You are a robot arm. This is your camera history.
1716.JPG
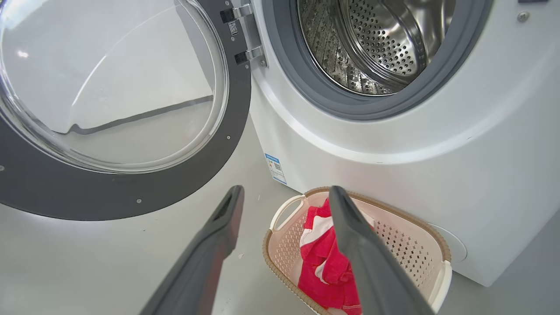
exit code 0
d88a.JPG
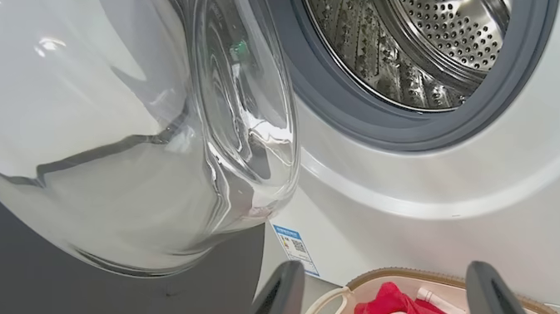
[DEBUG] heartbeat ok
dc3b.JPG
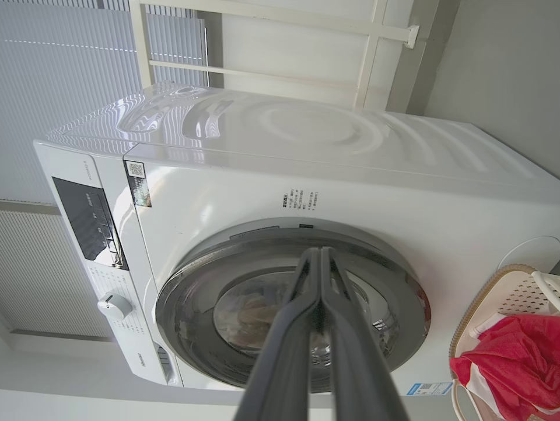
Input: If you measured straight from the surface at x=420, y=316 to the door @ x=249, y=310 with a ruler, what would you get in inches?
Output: 12.0 inches.
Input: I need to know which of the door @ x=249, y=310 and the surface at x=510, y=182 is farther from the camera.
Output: The door @ x=249, y=310.
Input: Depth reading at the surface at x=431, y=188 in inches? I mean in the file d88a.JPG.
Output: 16.8 inches.
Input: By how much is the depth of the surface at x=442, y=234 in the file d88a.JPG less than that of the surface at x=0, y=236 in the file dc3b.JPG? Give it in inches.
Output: 46.5 inches.
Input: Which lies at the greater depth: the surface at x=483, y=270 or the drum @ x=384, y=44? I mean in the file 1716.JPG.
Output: The drum @ x=384, y=44.
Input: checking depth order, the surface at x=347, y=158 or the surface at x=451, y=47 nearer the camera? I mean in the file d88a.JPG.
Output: The surface at x=347, y=158.
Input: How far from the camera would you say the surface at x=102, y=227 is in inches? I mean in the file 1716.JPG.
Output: 31.7 inches.
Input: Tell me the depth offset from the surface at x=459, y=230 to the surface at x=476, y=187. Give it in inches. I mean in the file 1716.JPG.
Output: -2.1 inches.
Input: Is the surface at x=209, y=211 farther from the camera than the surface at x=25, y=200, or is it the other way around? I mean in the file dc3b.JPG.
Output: The surface at x=25, y=200.
